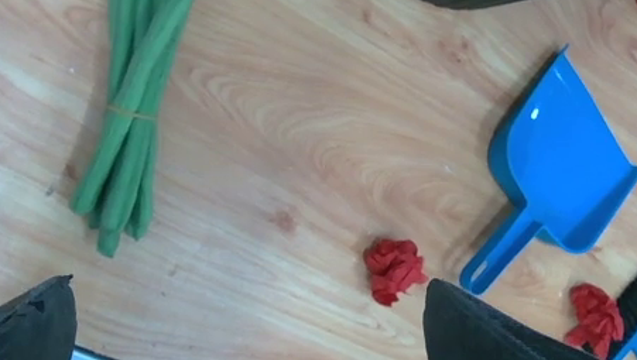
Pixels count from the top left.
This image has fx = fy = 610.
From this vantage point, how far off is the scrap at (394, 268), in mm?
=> About 388 mm.
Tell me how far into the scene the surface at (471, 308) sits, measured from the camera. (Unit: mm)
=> Approximately 123 mm.
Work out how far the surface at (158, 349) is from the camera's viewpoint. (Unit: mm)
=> The depth is 348 mm.
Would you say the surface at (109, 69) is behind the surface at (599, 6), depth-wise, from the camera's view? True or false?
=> false
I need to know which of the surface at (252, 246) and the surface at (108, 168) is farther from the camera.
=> That's the surface at (252, 246).
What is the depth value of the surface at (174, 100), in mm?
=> Approximately 349 mm.
